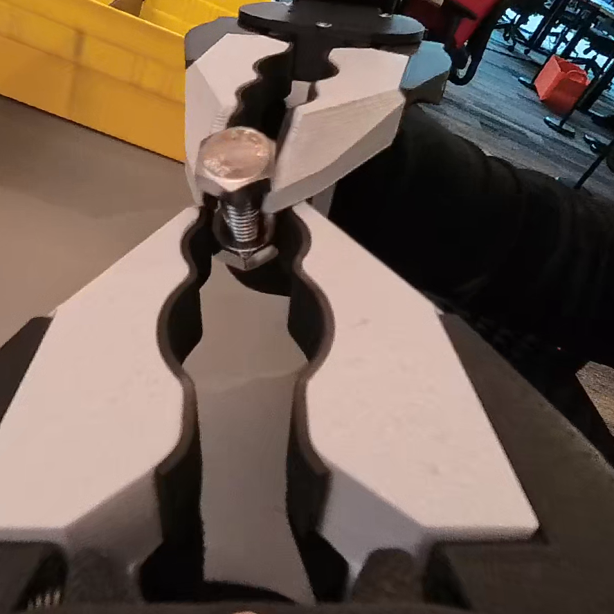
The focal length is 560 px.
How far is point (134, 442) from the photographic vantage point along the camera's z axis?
0.072 m

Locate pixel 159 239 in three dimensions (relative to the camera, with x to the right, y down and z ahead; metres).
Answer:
(-0.032, -0.015, 0.112)

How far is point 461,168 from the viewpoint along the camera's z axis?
30.5 centimetres

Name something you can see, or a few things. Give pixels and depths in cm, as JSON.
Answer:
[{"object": "bolt", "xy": [235, 156], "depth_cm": 11.4}, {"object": "smooth grey table", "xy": [15, 210], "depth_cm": 33.1}, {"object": "glossy yellow bin", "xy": [15, 30], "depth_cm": 36.7}, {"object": "nut", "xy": [249, 257], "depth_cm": 12.9}]

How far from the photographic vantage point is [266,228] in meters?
0.125

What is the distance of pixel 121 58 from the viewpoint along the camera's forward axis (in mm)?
382

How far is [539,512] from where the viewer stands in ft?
0.230

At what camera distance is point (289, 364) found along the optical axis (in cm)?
34.3

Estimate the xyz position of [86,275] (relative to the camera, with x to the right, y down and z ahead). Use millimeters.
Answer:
(-134, -21, 319)

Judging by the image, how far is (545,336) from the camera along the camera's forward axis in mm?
372

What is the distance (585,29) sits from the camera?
15.878 feet
